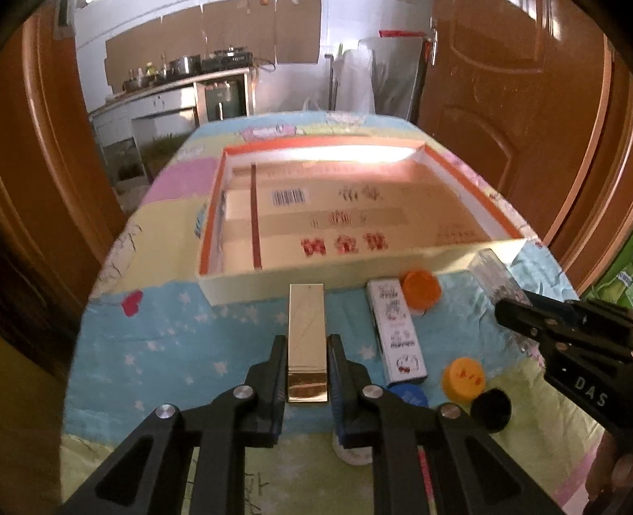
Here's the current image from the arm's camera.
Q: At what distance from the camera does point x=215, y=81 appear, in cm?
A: 127.2
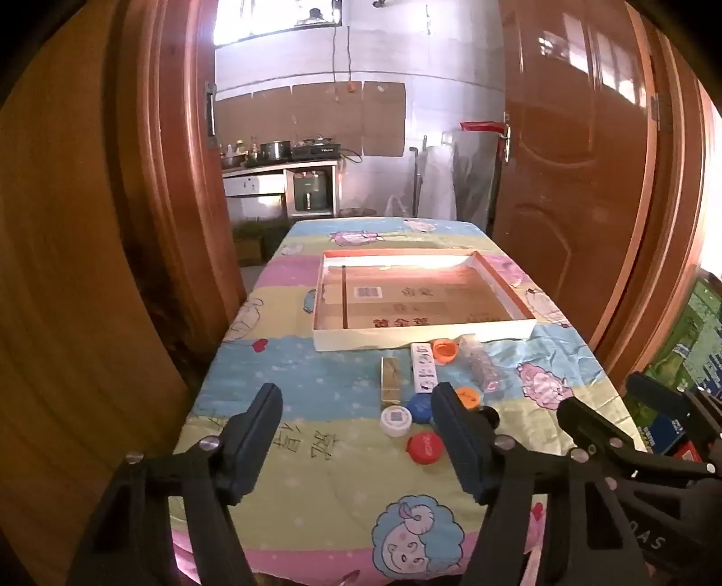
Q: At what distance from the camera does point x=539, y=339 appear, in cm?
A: 33.7
